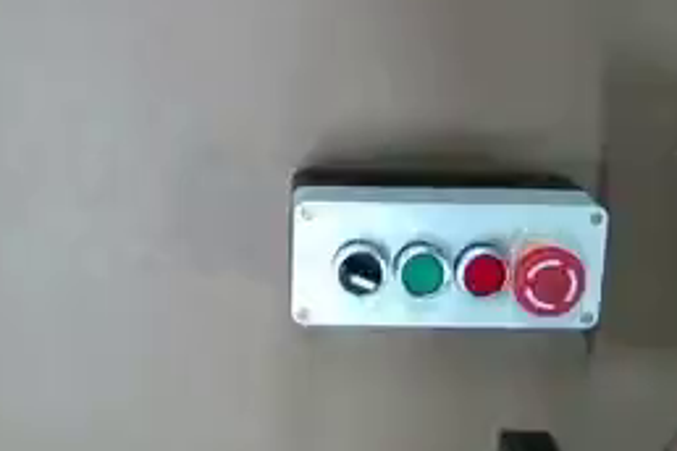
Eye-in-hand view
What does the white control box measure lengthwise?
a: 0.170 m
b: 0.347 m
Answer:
a
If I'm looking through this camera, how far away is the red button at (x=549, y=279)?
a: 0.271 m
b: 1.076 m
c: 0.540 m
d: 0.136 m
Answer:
c
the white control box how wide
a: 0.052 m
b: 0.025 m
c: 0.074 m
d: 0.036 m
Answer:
c
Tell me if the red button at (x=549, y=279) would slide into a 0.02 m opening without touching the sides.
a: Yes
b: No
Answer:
b
